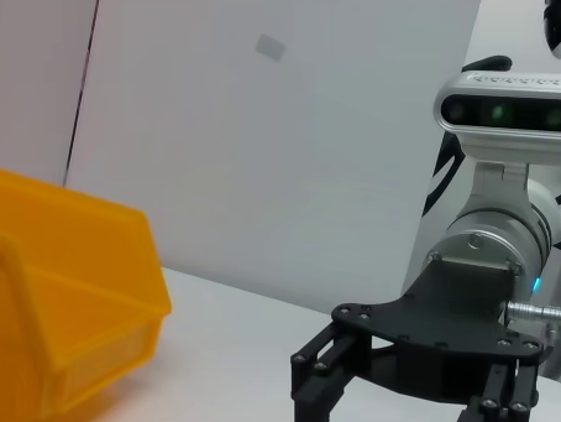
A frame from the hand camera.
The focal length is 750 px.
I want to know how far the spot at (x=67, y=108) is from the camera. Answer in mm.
825 millimeters
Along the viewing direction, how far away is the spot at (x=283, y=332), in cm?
71.0 centimeters
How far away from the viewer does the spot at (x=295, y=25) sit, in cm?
78.9 centimeters
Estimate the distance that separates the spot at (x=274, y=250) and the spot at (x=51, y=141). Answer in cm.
26.3 centimeters
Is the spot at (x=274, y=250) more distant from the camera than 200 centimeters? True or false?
false
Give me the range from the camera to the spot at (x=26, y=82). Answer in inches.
29.1 inches
